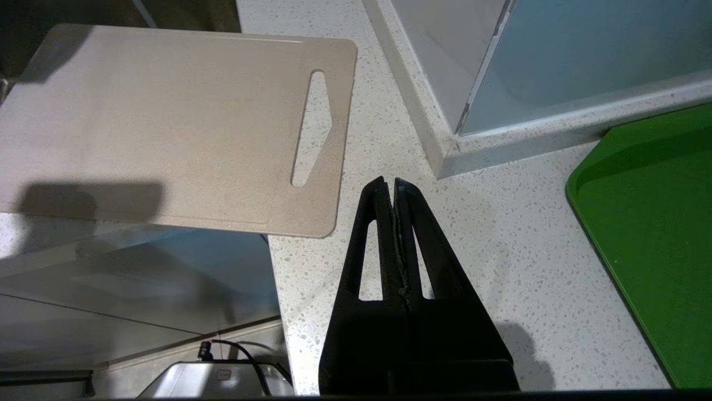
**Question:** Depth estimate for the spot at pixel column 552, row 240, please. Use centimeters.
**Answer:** 42.7 centimeters

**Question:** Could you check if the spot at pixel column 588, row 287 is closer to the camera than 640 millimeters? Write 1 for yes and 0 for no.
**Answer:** 1

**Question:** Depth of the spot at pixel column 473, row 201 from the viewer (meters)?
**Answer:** 0.440 meters

